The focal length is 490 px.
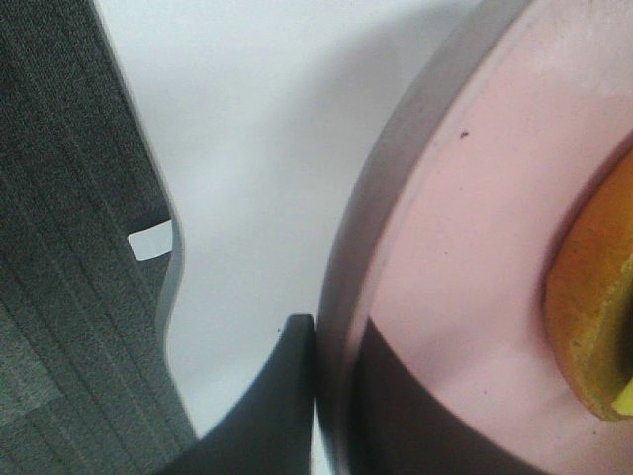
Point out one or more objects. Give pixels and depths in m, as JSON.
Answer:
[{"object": "round pink plate", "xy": [465, 228], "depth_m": 0.123}]

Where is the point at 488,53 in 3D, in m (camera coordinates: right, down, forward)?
(0.027, -0.026, 0.078)

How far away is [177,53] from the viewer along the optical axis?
16.6 cm

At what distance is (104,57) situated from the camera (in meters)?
0.805

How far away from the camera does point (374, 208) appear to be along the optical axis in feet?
0.289

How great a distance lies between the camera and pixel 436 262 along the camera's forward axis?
0.122 meters

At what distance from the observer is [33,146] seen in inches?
31.48

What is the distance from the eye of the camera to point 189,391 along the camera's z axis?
0.215 metres

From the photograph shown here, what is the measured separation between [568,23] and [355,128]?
10.7 cm

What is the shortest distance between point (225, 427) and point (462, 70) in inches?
2.61

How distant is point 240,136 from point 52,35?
729 mm

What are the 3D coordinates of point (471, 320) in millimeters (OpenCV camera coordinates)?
(42, 27, 136)

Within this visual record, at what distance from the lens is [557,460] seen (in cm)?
15.8

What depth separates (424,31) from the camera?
201mm

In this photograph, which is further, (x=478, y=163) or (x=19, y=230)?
(x=19, y=230)

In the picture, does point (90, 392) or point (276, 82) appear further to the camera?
point (90, 392)

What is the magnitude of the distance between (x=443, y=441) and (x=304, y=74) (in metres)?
0.149

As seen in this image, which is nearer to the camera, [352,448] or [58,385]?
[352,448]
